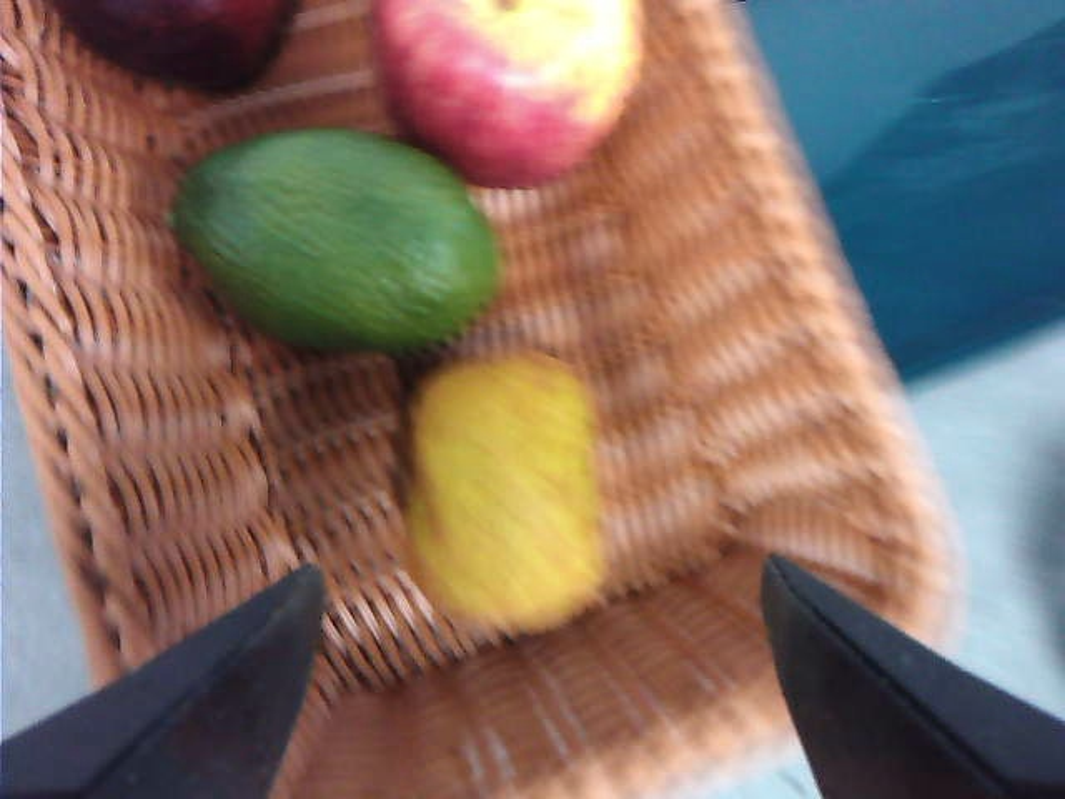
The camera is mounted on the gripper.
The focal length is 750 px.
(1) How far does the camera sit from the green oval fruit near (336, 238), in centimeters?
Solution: 18.5
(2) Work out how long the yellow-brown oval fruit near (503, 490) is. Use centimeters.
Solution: 6.7
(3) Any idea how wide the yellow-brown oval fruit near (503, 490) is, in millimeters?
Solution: 48
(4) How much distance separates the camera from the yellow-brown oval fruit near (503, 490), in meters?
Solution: 0.184
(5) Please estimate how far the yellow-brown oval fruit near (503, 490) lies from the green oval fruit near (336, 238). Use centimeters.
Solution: 7.4
